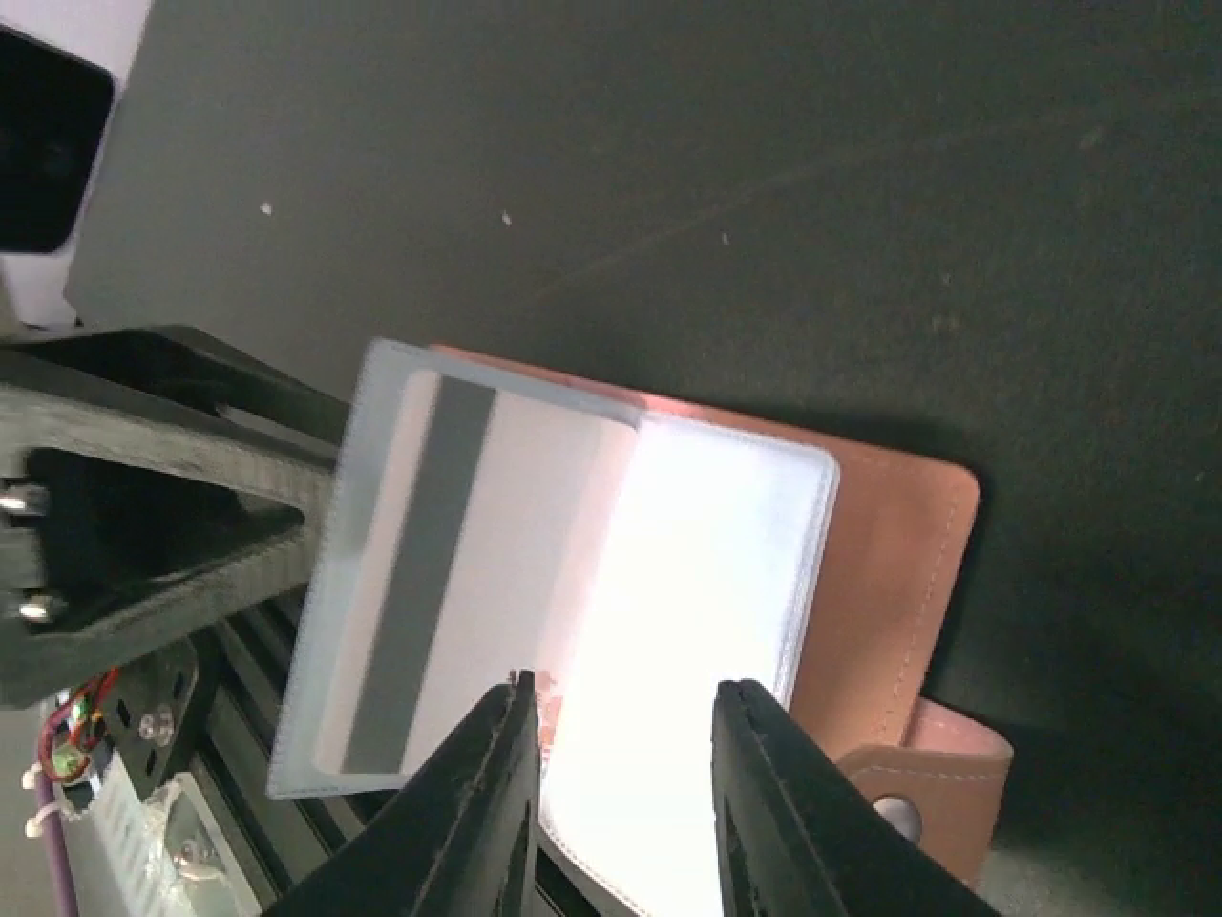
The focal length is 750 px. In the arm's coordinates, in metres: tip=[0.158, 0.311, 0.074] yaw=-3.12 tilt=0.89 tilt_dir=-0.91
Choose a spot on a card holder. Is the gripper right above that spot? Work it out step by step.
Card holder: at (905, 507)
Where the gripper would land: (811, 689)
Error right in the image: about 0.021 m
Error up in the image: about 0.034 m
Image right, in the arm's axes = (cos(yaw), sin(yaw)) = (cos(-3.12), sin(-3.12)) = (-1.000, -0.022)
Image up, in the arm's axes = (-sin(yaw), cos(yaw)) = (0.022, -1.000)
Move = error right * image right + error up * image up = 0.021 * (-1.000, -0.022) + 0.034 * (0.022, -1.000) = (-0.020, -0.034) m
New position = tip + move = (0.158, 0.311) + (-0.020, -0.034) = (0.138, 0.277) m
Length of the move = sqrt((-0.020)^2 + (-0.034)^2) = 0.039 m
Lined up (within 0.02 m)? 0.039 >= 0.02, so no
